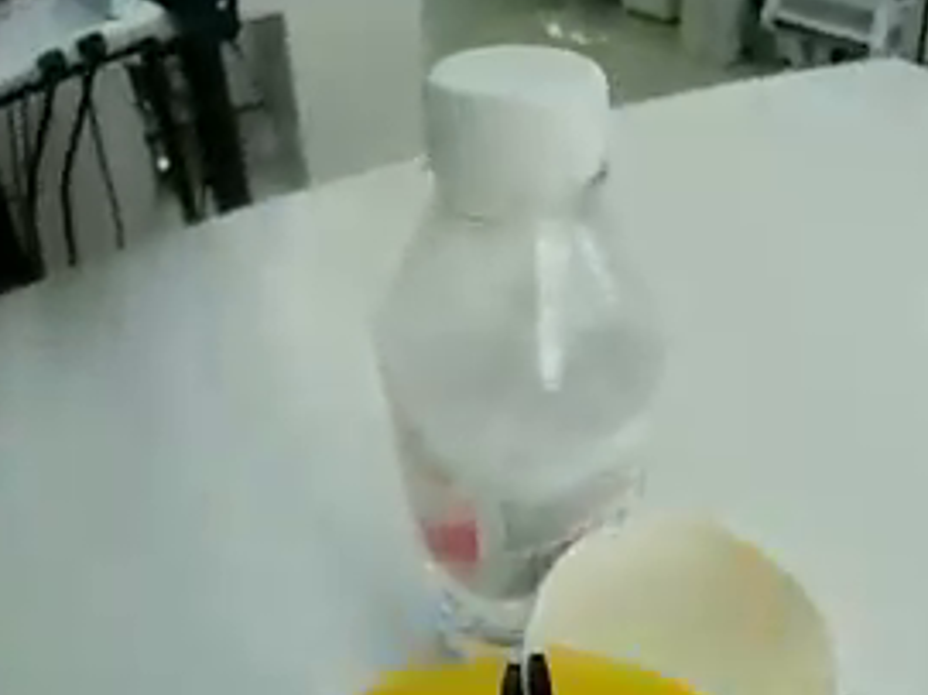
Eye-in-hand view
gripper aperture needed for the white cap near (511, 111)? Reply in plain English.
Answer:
Roughly 2.9 cm.
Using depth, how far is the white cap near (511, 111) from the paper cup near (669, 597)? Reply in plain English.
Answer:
About 10.0 cm, straight-line.
